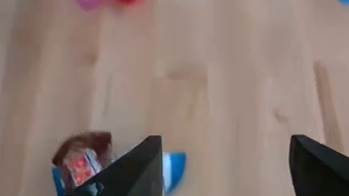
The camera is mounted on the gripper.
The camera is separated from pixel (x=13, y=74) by 27.9 cm.
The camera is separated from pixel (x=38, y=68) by 28.0 cm.
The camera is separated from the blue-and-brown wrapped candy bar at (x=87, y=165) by 21.1 cm.
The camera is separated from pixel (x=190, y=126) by 25.3 cm.
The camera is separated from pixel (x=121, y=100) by 26.4 cm.
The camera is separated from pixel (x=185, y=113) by 25.7 cm.
